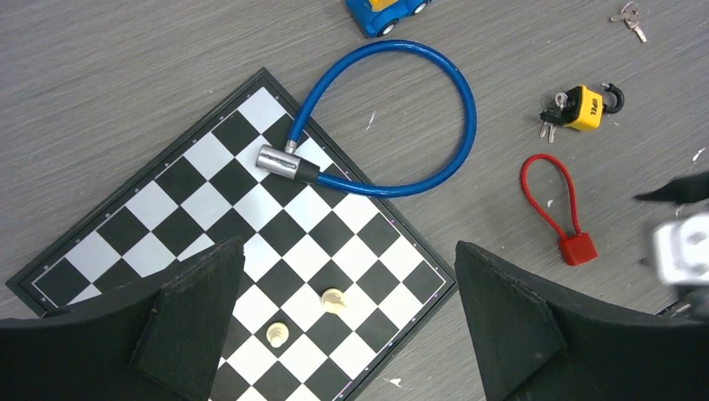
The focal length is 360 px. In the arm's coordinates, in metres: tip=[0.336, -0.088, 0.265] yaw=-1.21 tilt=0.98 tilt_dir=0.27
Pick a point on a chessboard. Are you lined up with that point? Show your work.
Chessboard: at (328, 238)
Where the gripper would land if lowered vertically: (320, 242)
Gap right in the image ~ 0.009 m
Gap up in the image ~ 0.004 m
Image right, in the arm's axes = (cos(yaw), sin(yaw)) = (cos(-1.21), sin(-1.21)) = (0.353, -0.936)
Image up, in the arm's axes = (-sin(yaw), cos(yaw)) = (0.936, 0.353)
Move = gap right * image right + gap up * image up = 0.009 * (0.353, -0.936) + 0.004 * (0.936, 0.353) = (0.007, -0.007) m
New position = tip + move = (0.336, -0.088) + (0.007, -0.007) = (0.343, -0.095) m
Distance to move = sqrt(0.007**2 + (-0.007)**2) = 0.010 m
Lined up (within 0.02 m)? 0.010 < 0.02, so yes
